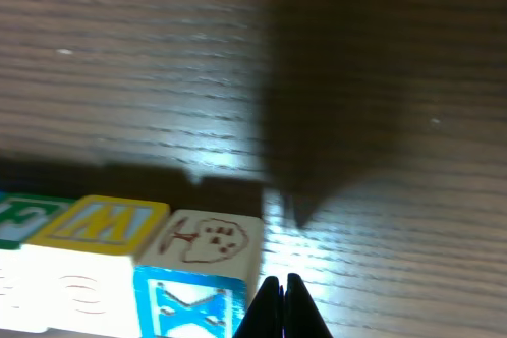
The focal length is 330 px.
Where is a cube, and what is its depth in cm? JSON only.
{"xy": [83, 249], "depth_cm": 8.7}
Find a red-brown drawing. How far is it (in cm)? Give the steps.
Position in the image: (217, 240)
Edge pixels: (163, 238), (248, 242)
Span in the image = sqrt((248 - 163)^2 + (242 - 238)^2) = 85 px
Physical span ≈ 2.4 cm
Depth = focal length * physical span / span in the image = 330 * 2.4 / 85 = 9.3 cm
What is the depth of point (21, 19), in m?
0.091
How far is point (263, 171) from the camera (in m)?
0.103
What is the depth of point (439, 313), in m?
0.117
